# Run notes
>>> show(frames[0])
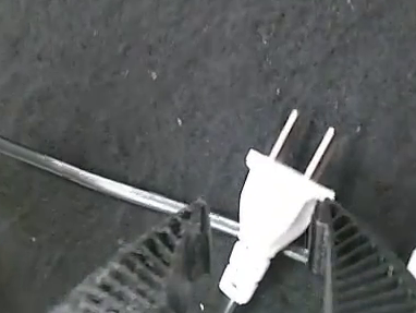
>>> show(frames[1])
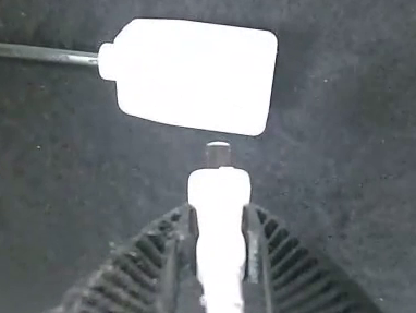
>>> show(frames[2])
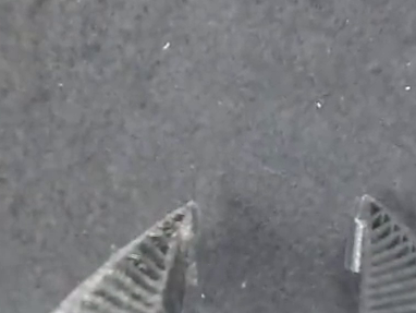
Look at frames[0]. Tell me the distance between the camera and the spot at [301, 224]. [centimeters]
13.5
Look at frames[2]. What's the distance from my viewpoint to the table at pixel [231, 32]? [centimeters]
12.9
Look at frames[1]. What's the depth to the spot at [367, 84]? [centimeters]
16.4
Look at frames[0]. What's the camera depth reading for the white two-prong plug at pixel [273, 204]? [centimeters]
13.3
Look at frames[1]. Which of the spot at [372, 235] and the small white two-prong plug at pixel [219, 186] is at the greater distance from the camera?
spot at [372, 235]
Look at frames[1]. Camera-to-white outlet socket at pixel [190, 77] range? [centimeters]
14.9
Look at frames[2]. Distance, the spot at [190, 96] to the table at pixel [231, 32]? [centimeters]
2.0
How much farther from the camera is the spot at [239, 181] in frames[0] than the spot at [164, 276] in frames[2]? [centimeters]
4.7
